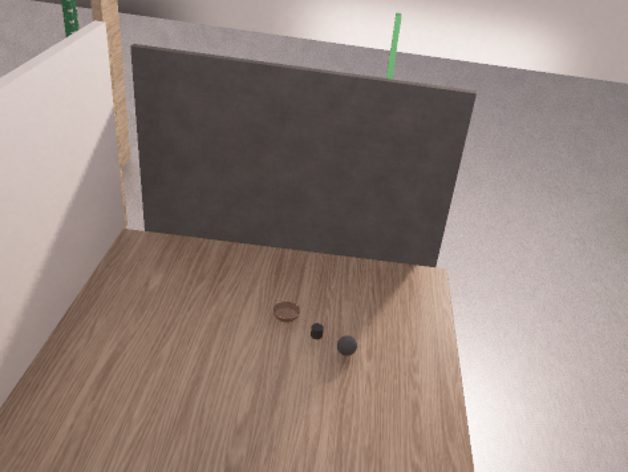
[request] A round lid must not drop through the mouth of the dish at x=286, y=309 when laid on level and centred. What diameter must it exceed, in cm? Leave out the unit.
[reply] 5.1
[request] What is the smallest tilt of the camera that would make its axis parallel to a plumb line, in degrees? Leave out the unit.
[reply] 58
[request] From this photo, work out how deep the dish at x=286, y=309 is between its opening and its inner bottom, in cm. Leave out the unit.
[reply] 1.2
